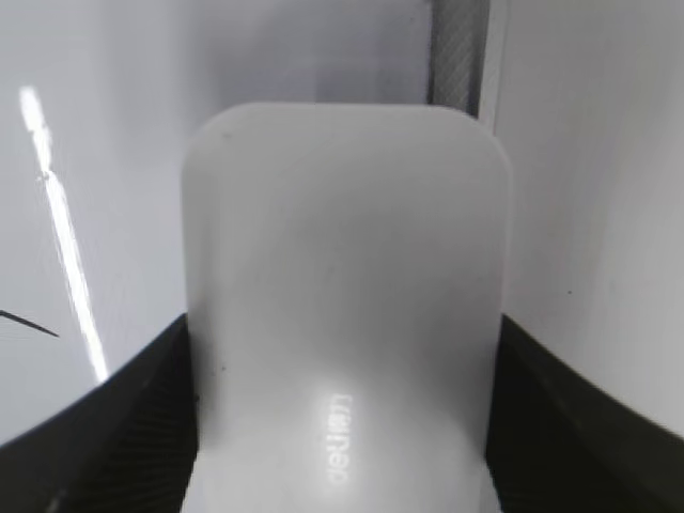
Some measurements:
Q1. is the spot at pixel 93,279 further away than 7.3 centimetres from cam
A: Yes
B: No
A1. A

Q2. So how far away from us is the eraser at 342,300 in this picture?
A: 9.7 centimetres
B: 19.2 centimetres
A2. A

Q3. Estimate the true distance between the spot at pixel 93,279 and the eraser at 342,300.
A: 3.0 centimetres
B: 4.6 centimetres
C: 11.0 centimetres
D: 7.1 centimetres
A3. C

